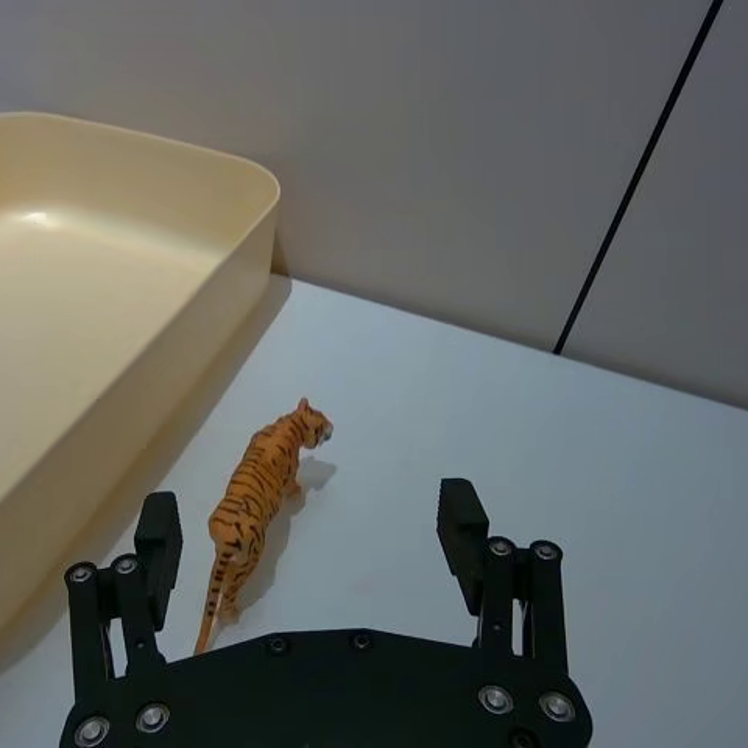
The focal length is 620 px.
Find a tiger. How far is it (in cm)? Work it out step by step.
Pixel: (257, 485)
Opposite edges: (216, 507), (265, 533)
Size in pixels = √((265 - 216)² + (533 - 507)²) = 55 px
True size ≈ 2.4 cm
Distance from the camera = focal length · true size / size in pixels = 620 · 2.4 / 55 = 27.1 cm
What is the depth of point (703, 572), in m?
0.30
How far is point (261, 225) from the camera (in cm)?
36.5
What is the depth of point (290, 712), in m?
0.10
